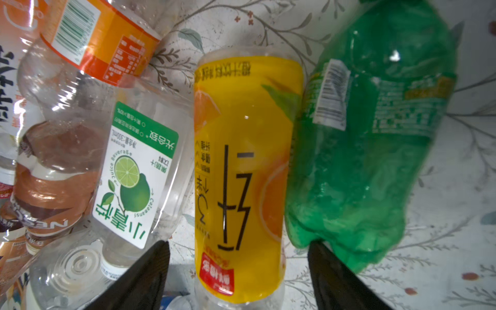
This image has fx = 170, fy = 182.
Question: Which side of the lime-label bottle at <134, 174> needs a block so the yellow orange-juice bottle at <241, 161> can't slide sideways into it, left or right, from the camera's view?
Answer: right

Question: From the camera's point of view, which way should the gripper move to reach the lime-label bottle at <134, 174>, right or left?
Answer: left

